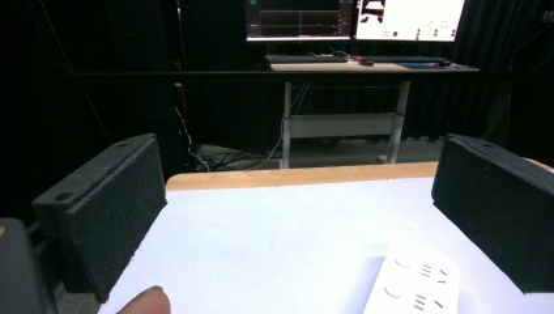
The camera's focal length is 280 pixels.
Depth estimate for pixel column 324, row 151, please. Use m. 2.476 m.
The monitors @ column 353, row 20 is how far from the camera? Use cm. 171.5 cm.
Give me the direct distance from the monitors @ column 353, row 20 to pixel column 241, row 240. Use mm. 1715 mm.
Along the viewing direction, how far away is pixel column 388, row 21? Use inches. 67.4 in.
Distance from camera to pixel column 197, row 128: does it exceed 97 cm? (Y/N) Y.
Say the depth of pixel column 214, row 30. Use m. 1.984 m.
